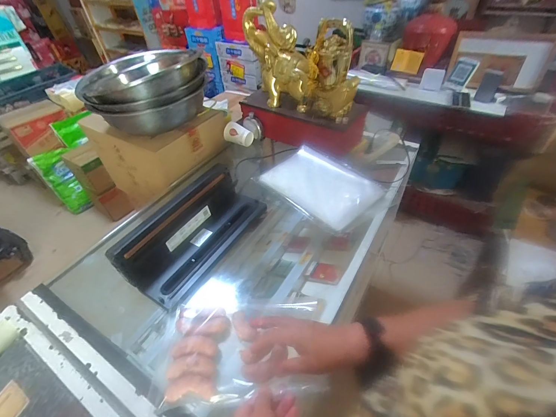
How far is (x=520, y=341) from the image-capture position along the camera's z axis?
212 mm

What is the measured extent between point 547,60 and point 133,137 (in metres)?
1.685

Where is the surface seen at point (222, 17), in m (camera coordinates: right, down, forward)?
(-0.421, -1.470, 2.158)

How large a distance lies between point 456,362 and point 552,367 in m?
0.064

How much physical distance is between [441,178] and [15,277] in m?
2.557

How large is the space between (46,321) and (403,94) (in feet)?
5.114

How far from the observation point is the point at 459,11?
1.348 m

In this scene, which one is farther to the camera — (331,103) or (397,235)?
(397,235)

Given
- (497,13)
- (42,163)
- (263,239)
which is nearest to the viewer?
(263,239)

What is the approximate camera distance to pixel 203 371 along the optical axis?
0.469m

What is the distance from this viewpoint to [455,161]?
1503mm

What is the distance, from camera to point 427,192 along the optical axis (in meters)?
1.675

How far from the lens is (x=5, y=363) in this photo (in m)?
0.545

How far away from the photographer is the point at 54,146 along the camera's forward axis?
1995mm

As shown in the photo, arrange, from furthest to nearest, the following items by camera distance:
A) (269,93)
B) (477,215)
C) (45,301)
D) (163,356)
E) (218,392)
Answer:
(477,215) → (269,93) → (163,356) → (45,301) → (218,392)

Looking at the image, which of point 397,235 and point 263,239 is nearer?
point 263,239

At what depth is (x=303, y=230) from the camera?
101.0cm

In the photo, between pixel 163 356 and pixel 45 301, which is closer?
pixel 45 301

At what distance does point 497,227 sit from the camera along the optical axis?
1.188m

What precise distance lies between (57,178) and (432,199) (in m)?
2.537

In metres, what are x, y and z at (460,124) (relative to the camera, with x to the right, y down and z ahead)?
(0.849, -0.391, 1.307)

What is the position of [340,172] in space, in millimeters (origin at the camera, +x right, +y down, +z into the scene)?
(180, -104, 809)

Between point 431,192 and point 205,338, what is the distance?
1.592m
